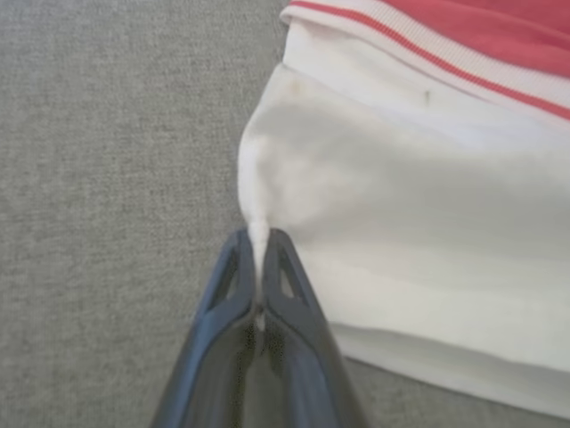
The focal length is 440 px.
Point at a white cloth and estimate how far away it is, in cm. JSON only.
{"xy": [504, 267], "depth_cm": 11.4}
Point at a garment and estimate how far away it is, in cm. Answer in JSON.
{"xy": [536, 126], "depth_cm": 12.0}
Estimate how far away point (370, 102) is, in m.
0.129
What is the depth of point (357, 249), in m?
0.113
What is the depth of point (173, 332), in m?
0.096
